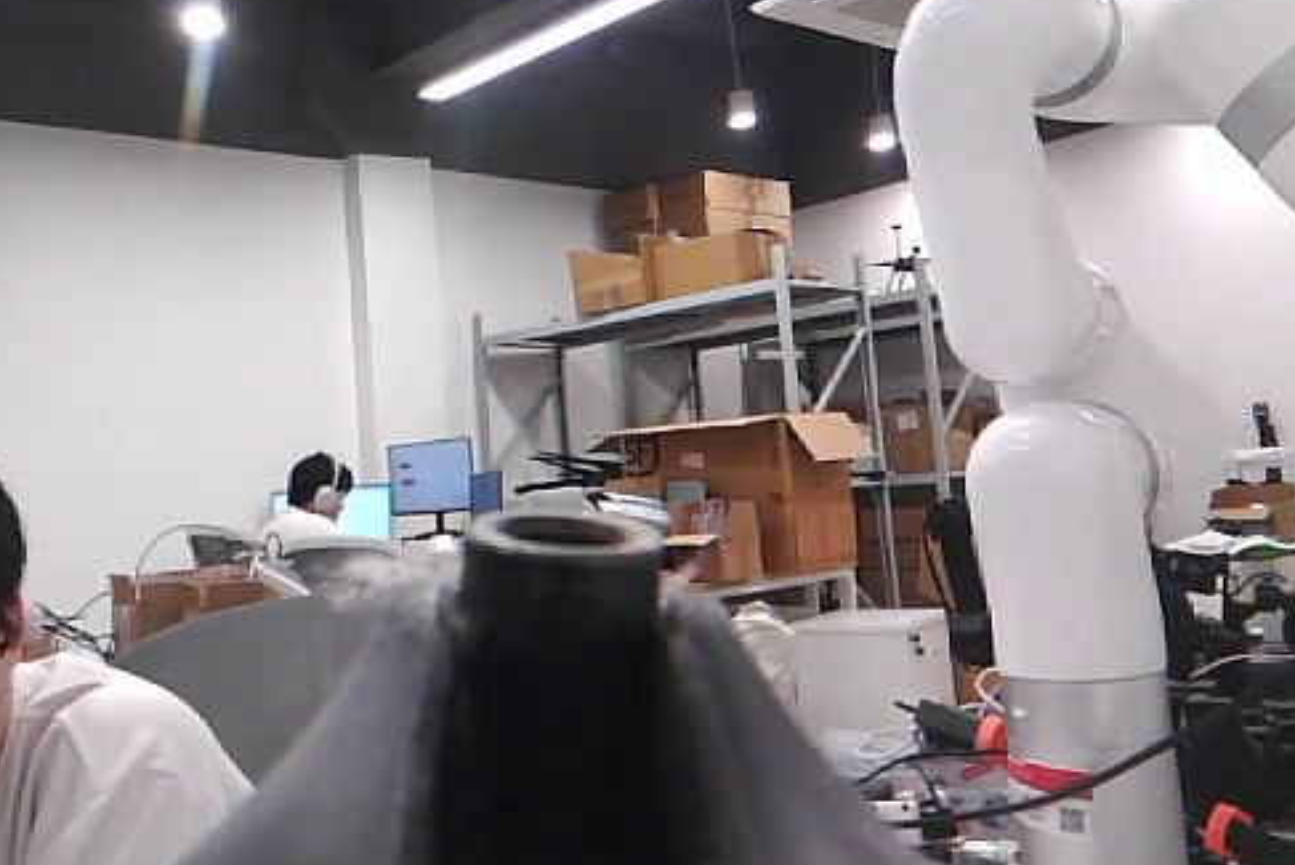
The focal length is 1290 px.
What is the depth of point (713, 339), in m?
5.26
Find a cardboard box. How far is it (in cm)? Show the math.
Position in the image: (713, 262)
Endpoints: (655, 273), (773, 251)
Size in the image = √((773 − 655)² + (273 − 251)²) = 120 px
Physical size ≈ 42.0 cm
Depth = focal length × physical size / size in the image = 1290 × 42.0 / 120 = 451.5 cm
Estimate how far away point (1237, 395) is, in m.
4.50
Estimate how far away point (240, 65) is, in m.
4.54
